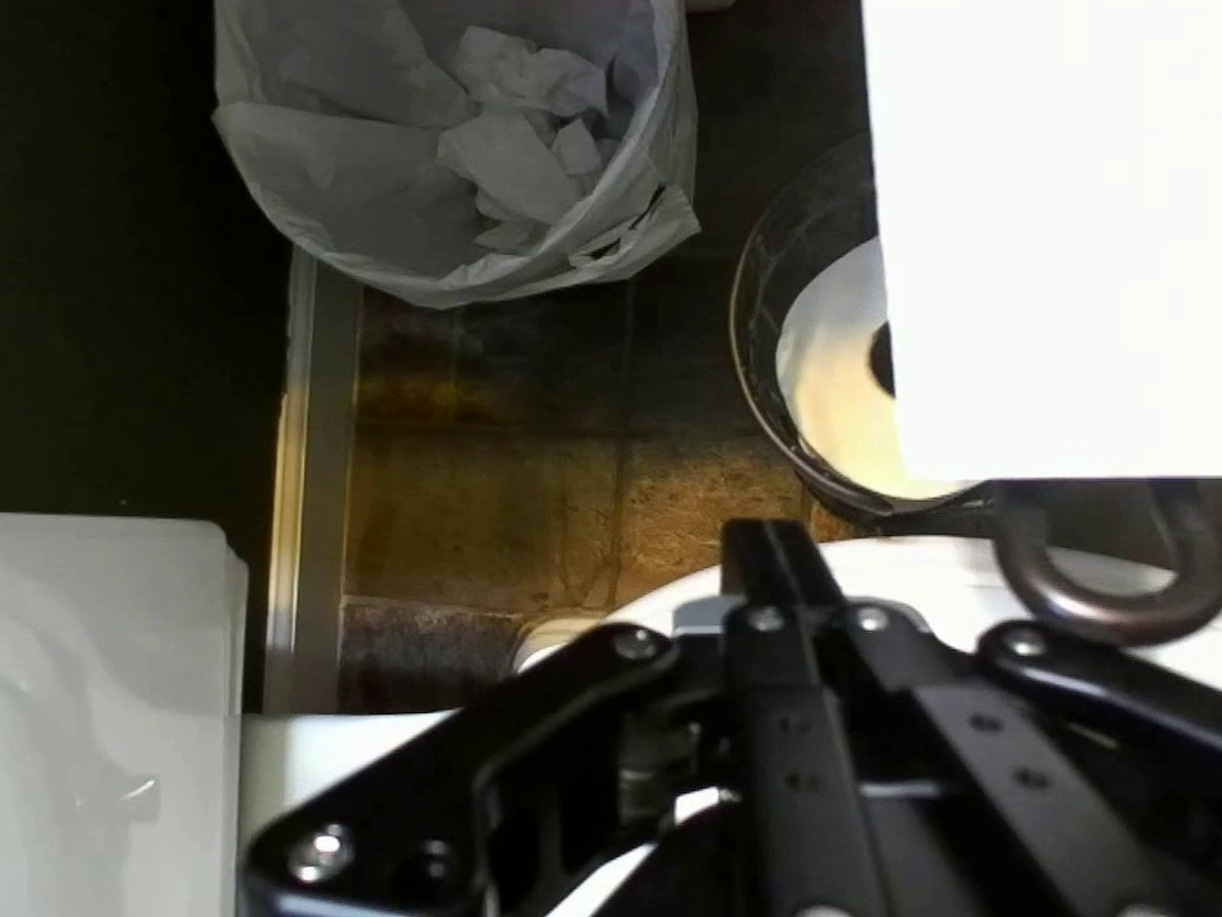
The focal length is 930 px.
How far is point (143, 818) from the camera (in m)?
0.37
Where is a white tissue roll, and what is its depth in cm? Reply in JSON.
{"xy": [1081, 242], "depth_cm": 13.3}
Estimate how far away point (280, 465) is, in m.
0.77
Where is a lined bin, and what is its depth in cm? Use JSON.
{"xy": [354, 178], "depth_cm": 61.6}
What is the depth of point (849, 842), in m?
0.08
